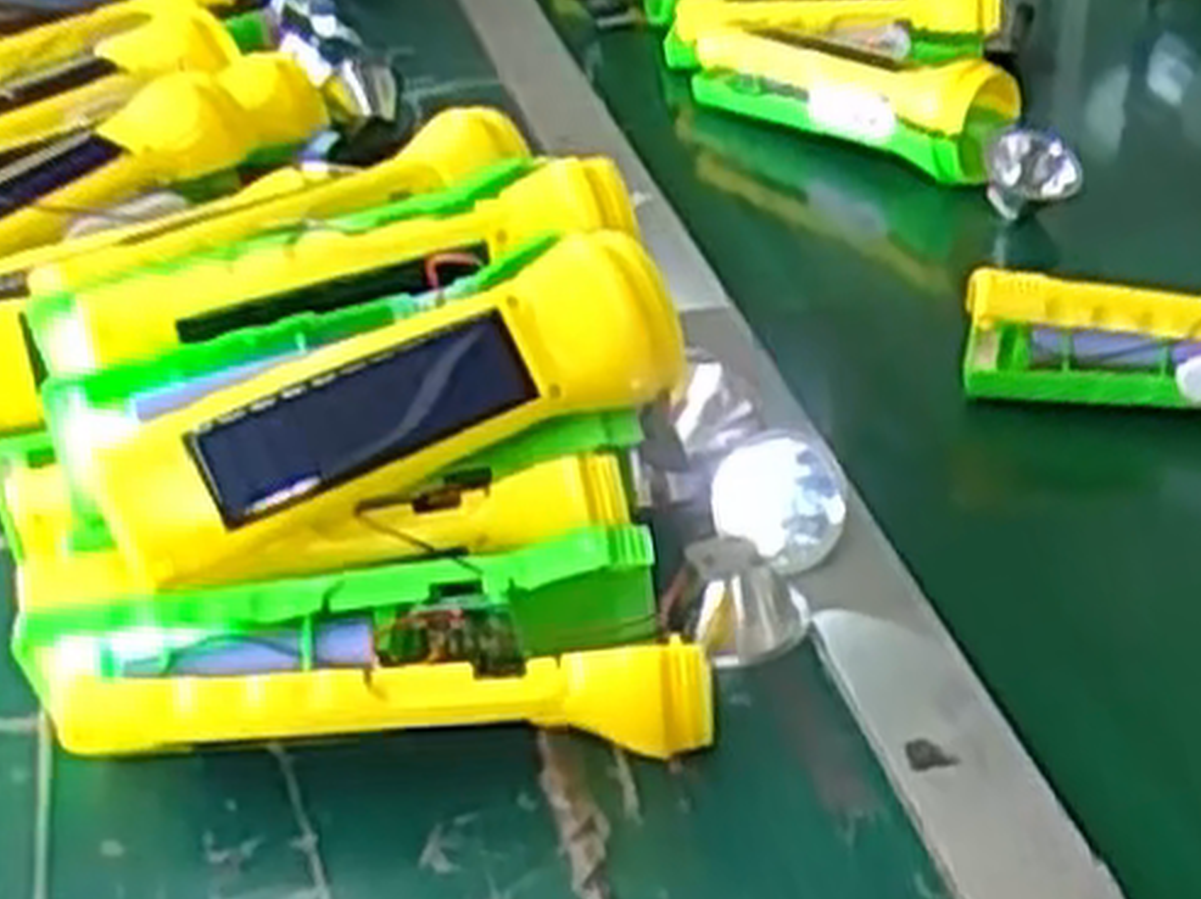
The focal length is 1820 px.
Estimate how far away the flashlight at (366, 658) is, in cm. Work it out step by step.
Edge pixels: (15, 649), (707, 654)
Physical span ≈ 18.3 cm
Span in the image = sqrt((707 - 15)^2 + (654 - 649)^2) = 692 px
Depth = focal length * physical span / span in the image = 1820 * 18.3 / 692 = 48.1 cm
